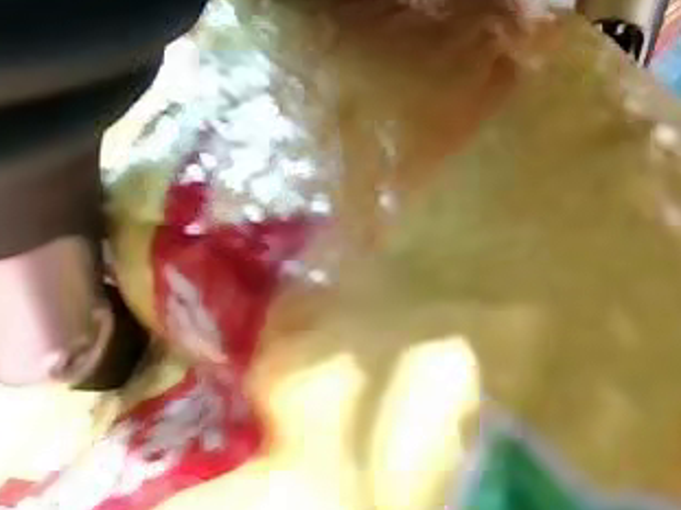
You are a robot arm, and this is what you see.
Operator: Measure pixel (568, 368) to pixel (202, 412), straight line.
1) 43 mm 2) 22 mm
Robot: 1
Operator: Give an estimate of the distance between pixel (90, 200) and pixel (559, 112).
1) 58 mm 2) 36 mm
Robot: 1
Operator: How far from the camera would you say pixel (515, 436) is?
1) 235 mm 2) 120 mm 3) 62 mm 4) 31 mm
Robot: 3
Operator: Where along the depth axis is pixel (559, 112), counting from the camera?
1) 83 mm 2) 118 mm
Robot: 1
Operator: which one closer to camera, pixel (90, 200) or pixel (568, 368)?
1) pixel (90, 200) 2) pixel (568, 368)
Robot: 2
